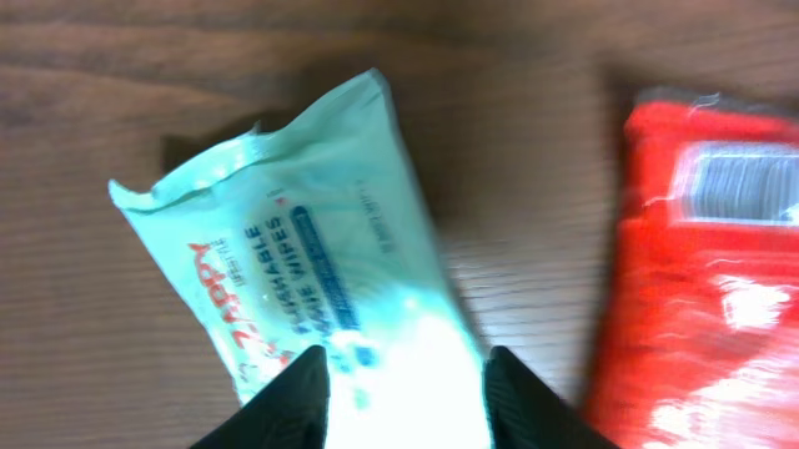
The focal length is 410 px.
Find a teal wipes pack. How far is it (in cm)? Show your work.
Position in the image: (284, 230)
Opposite edges: (216, 350), (437, 255)
Span in pixels = √((437 - 216)² + (350 - 255)²) = 241 px
True span ≈ 6.8 cm
Depth = focal length × true span / span in pixels = 410 × 6.8 / 241 = 11.6 cm
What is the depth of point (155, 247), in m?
0.111
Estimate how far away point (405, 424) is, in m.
0.123
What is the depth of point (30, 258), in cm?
14.0
